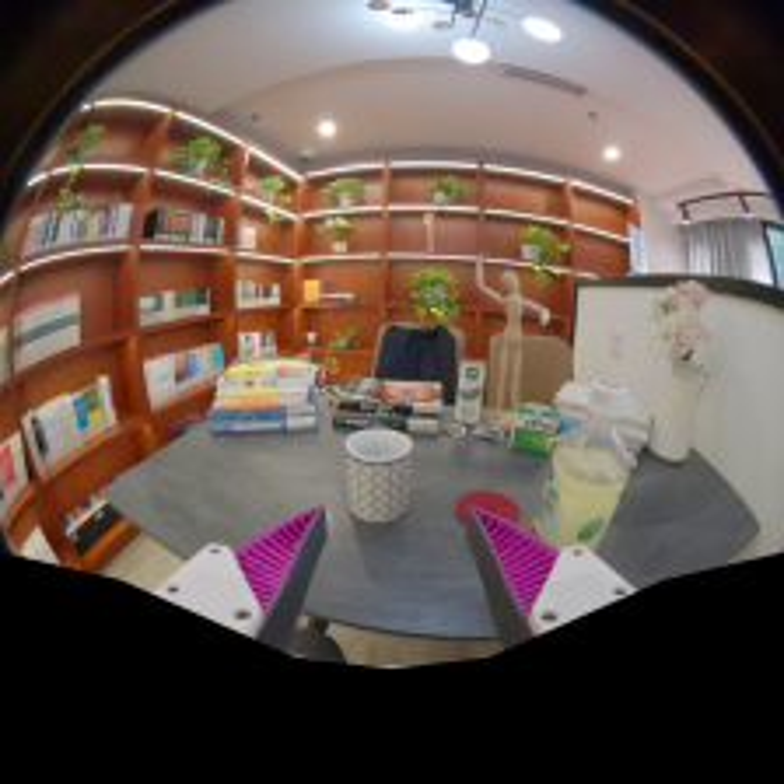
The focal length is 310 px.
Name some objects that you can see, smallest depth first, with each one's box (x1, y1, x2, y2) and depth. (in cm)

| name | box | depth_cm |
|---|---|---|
| plastic drink bottle | [532, 382, 630, 550] | 17.8 |
| red round coaster | [455, 490, 522, 525] | 38.4 |
| white patterned cup | [346, 427, 413, 525] | 38.9 |
| green box | [508, 402, 560, 455] | 50.8 |
| wooden mannequin figure | [476, 256, 550, 430] | 61.8 |
| chair | [486, 332, 574, 406] | 123.3 |
| chair | [371, 322, 466, 406] | 123.7 |
| green potted plant | [256, 175, 287, 203] | 190.4 |
| green potted plant | [522, 224, 570, 287] | 202.1 |
| green potted plant | [430, 175, 466, 206] | 207.2 |
| green potted plant | [322, 178, 368, 206] | 219.9 |
| green potted plant | [410, 266, 458, 326] | 226.5 |
| green potted plant | [318, 217, 354, 252] | 236.4 |
| green potted plant | [322, 329, 360, 374] | 268.7 |

